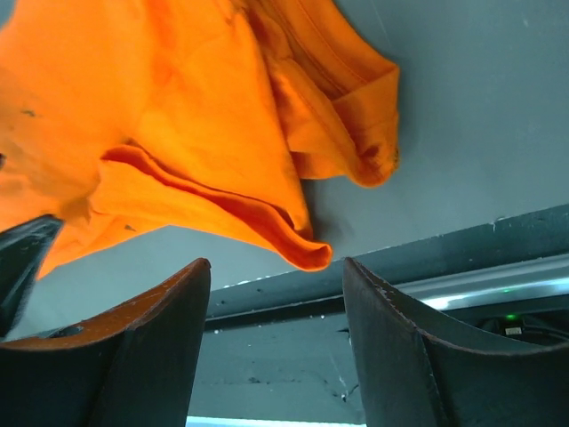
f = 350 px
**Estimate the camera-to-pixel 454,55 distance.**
Approximately 0.145 m.

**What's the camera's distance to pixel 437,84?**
Approximately 0.153 m.

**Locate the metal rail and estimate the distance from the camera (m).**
480,283, 0.199 m

